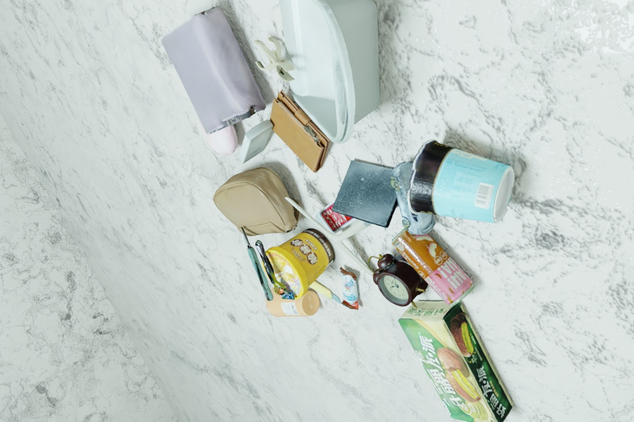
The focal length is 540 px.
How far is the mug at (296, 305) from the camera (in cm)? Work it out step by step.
Edge pixels: (266, 305), (320, 301)
Real span parallel to the image plane ~ 13.1 cm
Span in pixels = sqrt((320 - 266)**2 + (305 - 301)**2) = 54 px
Depth = focal length * real span / span in pixels = 540 * 13.1 / 54 = 131.0 cm
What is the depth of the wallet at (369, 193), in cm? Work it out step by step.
Edge pixels: (340, 186), (397, 205)
Real span parallel to the image plane ~ 9.9 cm
Span in pixels = sqrt((397 - 340)**2 + (205 - 186)**2) = 60 px
Depth = focal length * real span / span in pixels = 540 * 9.9 / 60 = 89.1 cm
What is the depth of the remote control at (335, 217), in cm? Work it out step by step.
Edge pixels: (323, 208), (346, 226)
Real span parallel to the image plane ~ 5.6 cm
Span in pixels = sqrt((346 - 323)**2 + (226 - 208)**2) = 29 px
Depth = focal length * real span / span in pixels = 540 * 5.6 / 29 = 104.3 cm
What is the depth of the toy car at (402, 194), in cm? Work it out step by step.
Edge pixels: (397, 165), (425, 234)
Real span parallel to the image plane ~ 11.8 cm
Span in pixels = sqrt((425 - 397)**2 + (234 - 165)**2) = 74 px
Depth = focal length * real span / span in pixels = 540 * 11.8 / 74 = 86.1 cm
